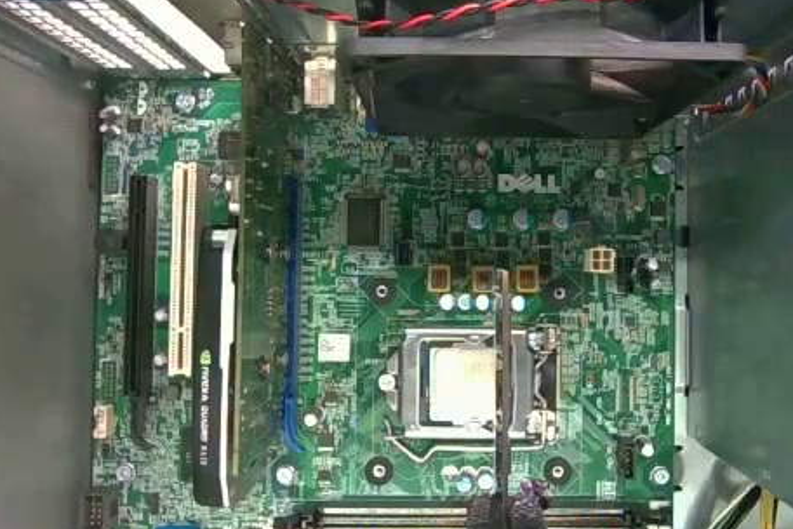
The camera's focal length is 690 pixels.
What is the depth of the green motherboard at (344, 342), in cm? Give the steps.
Physical size ≈ 24.3 cm
Endpoints: (98, 333), (671, 355)
Size in pixels = √((671 - 98)² + (355 - 333)²) = 573 px
Distance from the camera = focal length · physical size / size in pixels = 690 · 24.3 / 573 = 29.3 cm
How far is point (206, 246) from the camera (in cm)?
22.3
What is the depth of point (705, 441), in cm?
28.3
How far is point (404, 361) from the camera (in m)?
0.286
